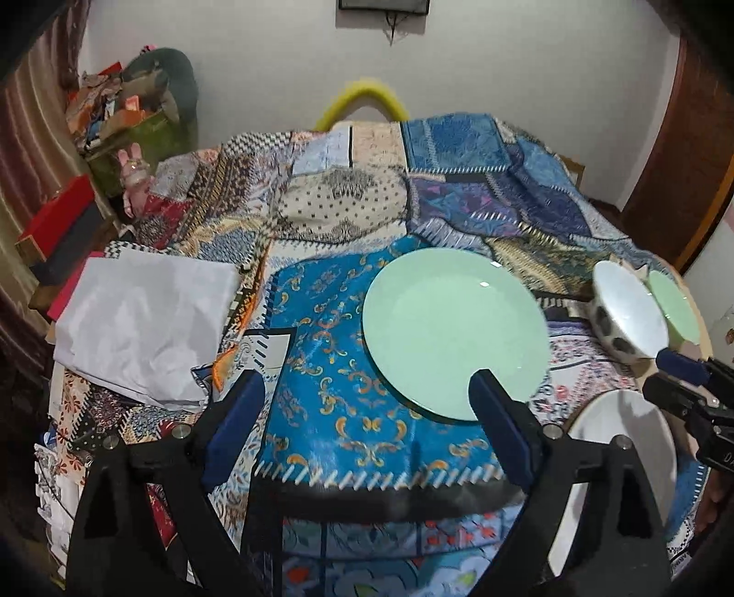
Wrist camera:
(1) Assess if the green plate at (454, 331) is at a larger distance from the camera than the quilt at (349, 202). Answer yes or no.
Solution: No.
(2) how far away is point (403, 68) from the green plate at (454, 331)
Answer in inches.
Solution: 54.4
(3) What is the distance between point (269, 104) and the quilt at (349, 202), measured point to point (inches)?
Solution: 45.3
